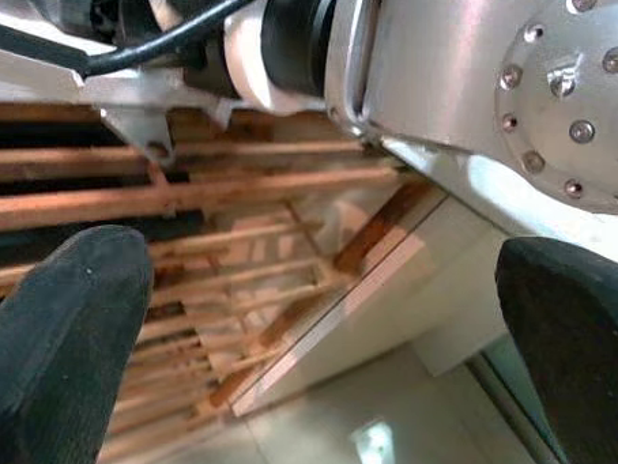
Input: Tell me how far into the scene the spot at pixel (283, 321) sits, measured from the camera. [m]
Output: 0.715m
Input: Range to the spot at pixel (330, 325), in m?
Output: 0.709m
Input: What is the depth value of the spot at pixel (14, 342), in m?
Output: 0.061m
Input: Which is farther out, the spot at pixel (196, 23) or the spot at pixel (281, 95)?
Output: The spot at pixel (281, 95)
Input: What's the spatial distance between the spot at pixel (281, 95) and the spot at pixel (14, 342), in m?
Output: 0.145m
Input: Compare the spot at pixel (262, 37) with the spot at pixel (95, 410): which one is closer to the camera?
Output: The spot at pixel (95, 410)
